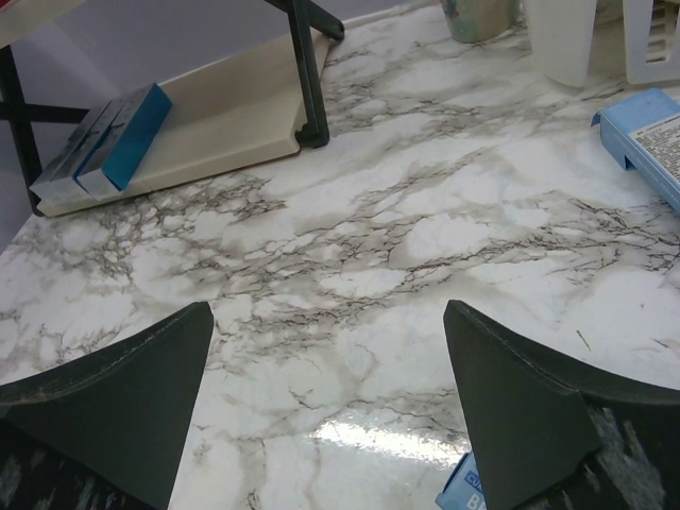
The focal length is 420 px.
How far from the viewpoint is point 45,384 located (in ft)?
0.260

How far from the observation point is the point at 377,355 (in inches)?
11.56

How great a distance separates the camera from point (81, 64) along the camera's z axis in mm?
811

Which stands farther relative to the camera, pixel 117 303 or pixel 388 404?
pixel 117 303

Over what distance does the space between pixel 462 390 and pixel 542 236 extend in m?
0.202

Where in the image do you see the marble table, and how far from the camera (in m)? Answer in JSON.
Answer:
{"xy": [425, 234], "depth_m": 0.335}

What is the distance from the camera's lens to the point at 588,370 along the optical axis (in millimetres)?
84

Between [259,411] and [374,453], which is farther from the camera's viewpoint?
[259,411]

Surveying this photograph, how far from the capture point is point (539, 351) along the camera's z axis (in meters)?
0.095

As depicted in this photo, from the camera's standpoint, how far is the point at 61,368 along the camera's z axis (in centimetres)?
9.0

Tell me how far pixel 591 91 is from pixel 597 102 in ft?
0.051

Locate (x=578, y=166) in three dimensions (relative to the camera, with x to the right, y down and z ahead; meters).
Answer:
(0.177, -0.068, 0.311)

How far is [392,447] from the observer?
255 mm

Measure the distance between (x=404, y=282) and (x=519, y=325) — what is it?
0.290 ft

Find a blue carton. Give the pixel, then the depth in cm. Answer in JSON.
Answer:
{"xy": [643, 133], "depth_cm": 26.5}

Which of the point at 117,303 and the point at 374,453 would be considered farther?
the point at 117,303

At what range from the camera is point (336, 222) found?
0.385 m

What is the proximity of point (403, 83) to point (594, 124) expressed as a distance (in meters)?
0.216

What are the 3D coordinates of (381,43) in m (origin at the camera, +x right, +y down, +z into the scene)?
(0.050, -0.276, 0.535)
